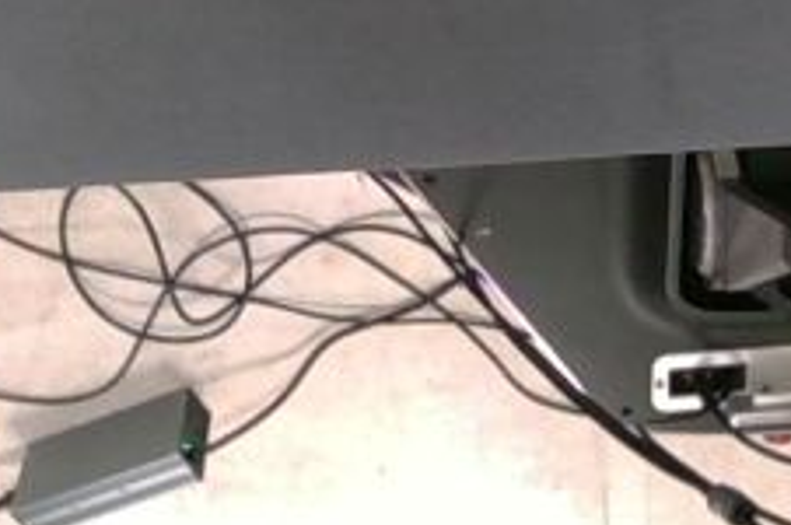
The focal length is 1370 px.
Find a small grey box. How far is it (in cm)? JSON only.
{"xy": [138, 449], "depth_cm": 140.5}
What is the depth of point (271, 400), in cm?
144.5
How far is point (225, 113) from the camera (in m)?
0.252
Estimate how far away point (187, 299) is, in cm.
137.4
